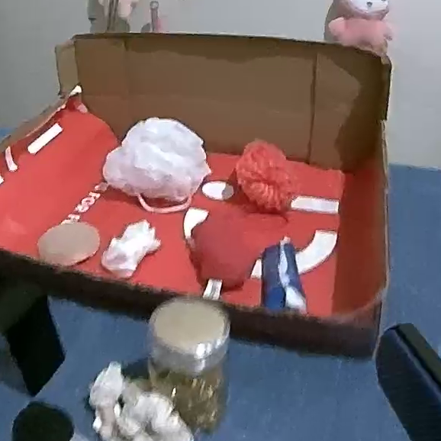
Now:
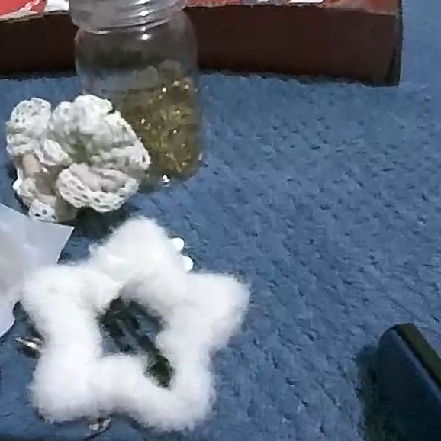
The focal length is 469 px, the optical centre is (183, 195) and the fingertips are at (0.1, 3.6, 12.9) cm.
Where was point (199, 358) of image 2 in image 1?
out of view
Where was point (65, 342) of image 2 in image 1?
out of view
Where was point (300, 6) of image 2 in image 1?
[308, 306]
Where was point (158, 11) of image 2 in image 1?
[210, 362]
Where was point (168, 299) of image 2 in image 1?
out of view
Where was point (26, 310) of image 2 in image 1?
out of view
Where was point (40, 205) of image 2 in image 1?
out of view
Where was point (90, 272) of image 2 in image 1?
out of view
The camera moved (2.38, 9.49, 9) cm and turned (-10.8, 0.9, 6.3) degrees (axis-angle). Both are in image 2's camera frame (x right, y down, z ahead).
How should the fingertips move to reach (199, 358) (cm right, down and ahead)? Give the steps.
Same point in image 1: out of view, so can't triangulate
Estimated depth ~ 11.1 cm
Right of the camera ~ 0.4 cm
Down from the camera ~ 4.1 cm
From the fingertips = (right, down, depth) - fingertips = (0.4, 4.1, 11.1) - (0.1, 3.6, 12.9) = (0.3, 0.5, -1.8) cm
If I closed now, would that point be between the fingertips? yes
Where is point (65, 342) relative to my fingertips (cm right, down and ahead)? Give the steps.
Same point in image 1: out of view, so can't triangulate
Estimated depth ~ 11.3 cm
Right of the camera ~ -3.0 cm
Down from the camera ~ 3.8 cm
From the fingertips = (right, down, depth) - fingertips = (-3.0, 3.8, 11.3) - (0.1, 3.6, 12.9) = (-3.1, 0.2, -1.6) cm
If I closed now, would that point be between the fingertips? maybe
